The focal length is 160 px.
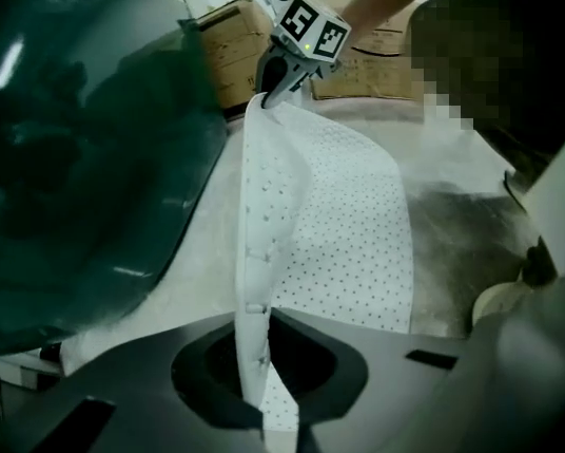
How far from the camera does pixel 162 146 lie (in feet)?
0.83

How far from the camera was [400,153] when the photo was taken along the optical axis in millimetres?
350

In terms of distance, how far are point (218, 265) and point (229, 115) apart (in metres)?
0.86

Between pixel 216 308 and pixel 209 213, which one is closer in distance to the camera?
pixel 216 308

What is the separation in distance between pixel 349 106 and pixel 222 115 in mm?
524

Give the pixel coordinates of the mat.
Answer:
(335, 231)

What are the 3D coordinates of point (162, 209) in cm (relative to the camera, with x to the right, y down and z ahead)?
(-24.1, -3.5, 27.0)

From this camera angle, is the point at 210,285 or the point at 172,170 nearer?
the point at 210,285

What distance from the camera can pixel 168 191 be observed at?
281 mm

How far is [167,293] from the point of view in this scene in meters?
0.26

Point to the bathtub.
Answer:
(63,167)

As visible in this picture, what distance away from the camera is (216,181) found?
16.99 inches

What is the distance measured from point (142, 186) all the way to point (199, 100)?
33.0 centimetres

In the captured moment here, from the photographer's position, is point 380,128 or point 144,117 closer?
point 144,117

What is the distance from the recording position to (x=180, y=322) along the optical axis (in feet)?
0.73

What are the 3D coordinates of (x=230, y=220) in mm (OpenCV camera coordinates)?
(-113, -14, 334)

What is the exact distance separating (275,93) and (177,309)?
1.427 ft

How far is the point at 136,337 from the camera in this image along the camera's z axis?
0.692 feet

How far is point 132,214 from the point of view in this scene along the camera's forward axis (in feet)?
0.66
